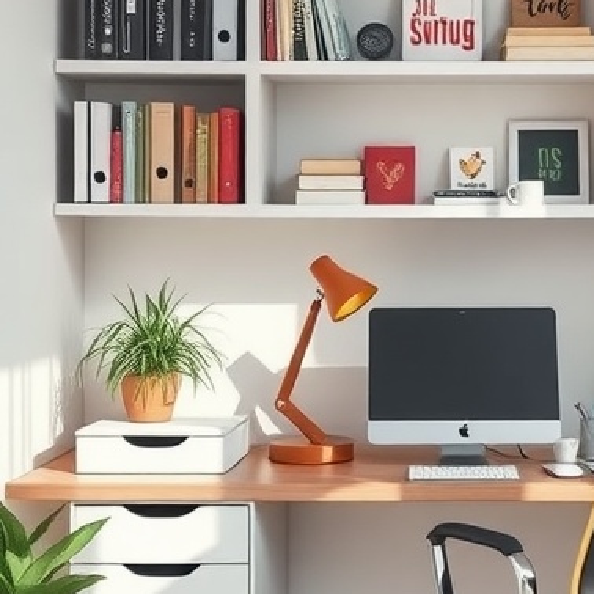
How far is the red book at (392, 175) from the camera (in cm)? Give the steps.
Edges: (389, 145), (389, 205)
Actual size: about 14.6 cm
Size in pixels = 205 - 145 = 60 px
Focal length: about 1560 px
Distance = focal length * actual size / size in pixels = 1560 * 14.6 / 60 = 379.6 cm
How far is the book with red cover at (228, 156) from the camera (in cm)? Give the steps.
Edges: (230, 108), (230, 204)
Actual size: about 22.2 cm
Size in pixels = 204 - 108 = 96 px
Distance = focal length * actual size / size in pixels = 1560 * 22.2 / 96 = 360.8 cm
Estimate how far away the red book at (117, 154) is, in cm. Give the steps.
Edges: (116, 105), (116, 203)
Actual size: about 23.0 cm
Size in pixels = 203 - 105 = 98 px
Distance = focal length * actual size / size in pixels = 1560 * 23.0 / 98 = 366.1 cm
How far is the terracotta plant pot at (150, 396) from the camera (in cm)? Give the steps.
Edges: (120, 392), (179, 392)
Actual size: about 13.4 cm
Size in pixels = 179 - 120 = 59 px
Distance = focal length * actual size / size in pixels = 1560 * 13.4 / 59 = 354.3 cm
